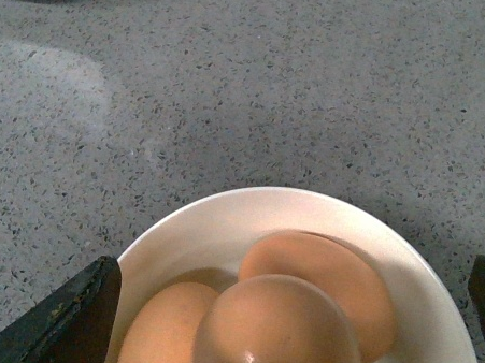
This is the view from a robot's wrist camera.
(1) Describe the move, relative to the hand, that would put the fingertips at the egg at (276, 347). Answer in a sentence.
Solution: The gripper-frame move from the fingertips to the egg at (276, 347) is 0.3 cm to the left, 0.5 cm down and 1.8 cm back.
